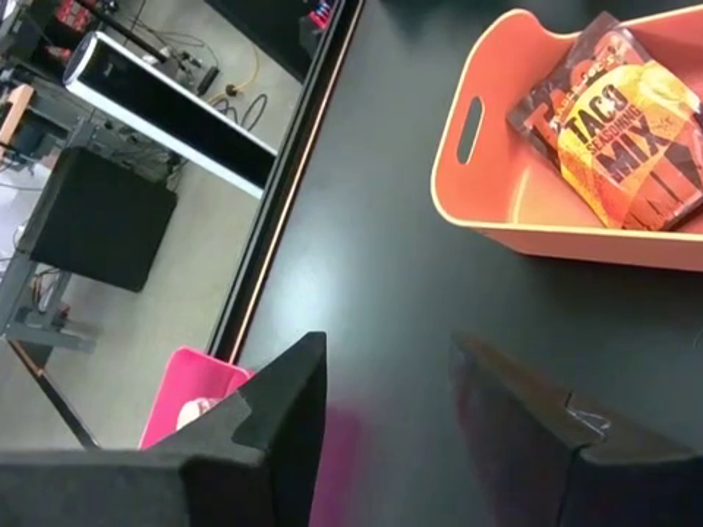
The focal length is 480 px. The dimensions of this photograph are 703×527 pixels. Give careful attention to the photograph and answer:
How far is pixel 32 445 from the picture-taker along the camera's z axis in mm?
2729

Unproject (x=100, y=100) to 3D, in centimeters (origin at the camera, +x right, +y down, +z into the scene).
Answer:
(-63.1, -41.0, 117.6)

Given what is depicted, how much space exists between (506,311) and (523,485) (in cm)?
25.2

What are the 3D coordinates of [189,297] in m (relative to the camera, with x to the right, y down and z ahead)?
(-0.759, 0.161, 2.208)

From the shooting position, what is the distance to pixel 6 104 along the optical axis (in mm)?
2385

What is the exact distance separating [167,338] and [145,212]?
738 millimetres

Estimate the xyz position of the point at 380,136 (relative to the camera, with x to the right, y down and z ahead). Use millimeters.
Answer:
(27, -120, 451)

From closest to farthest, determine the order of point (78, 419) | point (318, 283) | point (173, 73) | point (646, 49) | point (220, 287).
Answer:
point (646, 49) < point (318, 283) < point (220, 287) < point (78, 419) < point (173, 73)

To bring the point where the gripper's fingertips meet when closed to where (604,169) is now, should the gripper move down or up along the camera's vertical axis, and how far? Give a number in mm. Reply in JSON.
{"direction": "up", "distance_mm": 74}

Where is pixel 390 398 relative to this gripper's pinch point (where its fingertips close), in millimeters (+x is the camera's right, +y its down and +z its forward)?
(19, 78, 234)

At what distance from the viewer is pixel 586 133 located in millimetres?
281

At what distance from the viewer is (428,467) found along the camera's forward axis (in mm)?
307

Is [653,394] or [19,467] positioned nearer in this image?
[19,467]

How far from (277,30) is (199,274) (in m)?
1.131

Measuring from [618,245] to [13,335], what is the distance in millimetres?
3017

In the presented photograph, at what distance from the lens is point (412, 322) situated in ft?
1.164

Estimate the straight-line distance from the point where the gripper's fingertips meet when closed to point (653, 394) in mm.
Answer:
204

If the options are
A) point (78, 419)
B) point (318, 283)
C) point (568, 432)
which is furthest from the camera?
point (78, 419)

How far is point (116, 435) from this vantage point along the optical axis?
86.70 inches

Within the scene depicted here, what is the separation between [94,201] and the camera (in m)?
2.318

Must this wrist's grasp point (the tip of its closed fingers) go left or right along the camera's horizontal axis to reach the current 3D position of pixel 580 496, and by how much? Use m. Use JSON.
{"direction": "right", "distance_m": 0.019}

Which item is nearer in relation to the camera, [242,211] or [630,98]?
[630,98]

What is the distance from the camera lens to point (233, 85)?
2.743 m

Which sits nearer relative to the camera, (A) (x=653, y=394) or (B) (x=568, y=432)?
(B) (x=568, y=432)

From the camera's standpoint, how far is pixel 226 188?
2.343 m

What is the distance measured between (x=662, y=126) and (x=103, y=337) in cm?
290.4

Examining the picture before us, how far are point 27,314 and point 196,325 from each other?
130.7cm
